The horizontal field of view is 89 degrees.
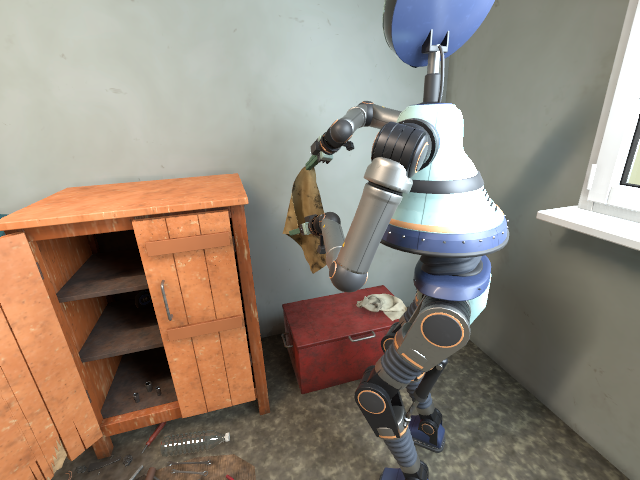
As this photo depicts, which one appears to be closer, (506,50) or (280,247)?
(506,50)

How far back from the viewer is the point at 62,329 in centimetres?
112.3

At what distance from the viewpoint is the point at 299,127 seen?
5.465 ft

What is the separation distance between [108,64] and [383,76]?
4.142 ft

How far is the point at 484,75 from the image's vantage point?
155.8 cm

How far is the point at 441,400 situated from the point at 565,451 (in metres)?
0.473

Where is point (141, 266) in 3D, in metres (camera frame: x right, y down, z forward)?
(-0.735, 0.109, 1.346)

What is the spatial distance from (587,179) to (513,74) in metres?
0.594

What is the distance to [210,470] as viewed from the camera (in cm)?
126.9

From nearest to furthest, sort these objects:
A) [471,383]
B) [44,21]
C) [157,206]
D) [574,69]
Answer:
[157,206] < [574,69] < [44,21] < [471,383]

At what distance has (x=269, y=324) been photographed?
200.7cm

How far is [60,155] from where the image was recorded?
1.419 m

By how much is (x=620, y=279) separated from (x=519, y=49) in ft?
3.220

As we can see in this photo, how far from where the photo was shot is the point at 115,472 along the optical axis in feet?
4.199

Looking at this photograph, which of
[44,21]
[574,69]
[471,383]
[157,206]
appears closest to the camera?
[157,206]

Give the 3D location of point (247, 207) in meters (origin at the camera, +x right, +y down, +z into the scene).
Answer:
(-0.383, -0.172, 1.727)

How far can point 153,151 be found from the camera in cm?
151.6

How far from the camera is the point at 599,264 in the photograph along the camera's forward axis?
46.45 inches

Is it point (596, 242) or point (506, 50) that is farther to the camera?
point (506, 50)

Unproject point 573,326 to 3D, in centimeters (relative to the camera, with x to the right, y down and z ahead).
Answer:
(101.2, 34.5, 130.6)

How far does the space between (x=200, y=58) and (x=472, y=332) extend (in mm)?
1998

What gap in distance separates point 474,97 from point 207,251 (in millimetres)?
1473

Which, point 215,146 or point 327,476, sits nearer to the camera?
point 327,476
